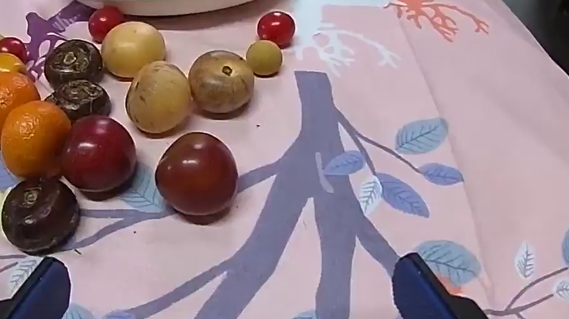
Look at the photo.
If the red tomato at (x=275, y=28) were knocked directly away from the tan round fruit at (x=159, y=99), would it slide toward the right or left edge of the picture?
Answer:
Right.
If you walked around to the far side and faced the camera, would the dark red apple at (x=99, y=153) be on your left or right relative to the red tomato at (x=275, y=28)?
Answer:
Right.
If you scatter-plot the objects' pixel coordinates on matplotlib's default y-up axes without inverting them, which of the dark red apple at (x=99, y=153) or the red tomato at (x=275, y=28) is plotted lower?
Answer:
The red tomato.
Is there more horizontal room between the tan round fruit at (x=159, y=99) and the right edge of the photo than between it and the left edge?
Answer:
Yes.
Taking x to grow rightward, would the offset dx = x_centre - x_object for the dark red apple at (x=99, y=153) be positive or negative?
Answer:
Positive.
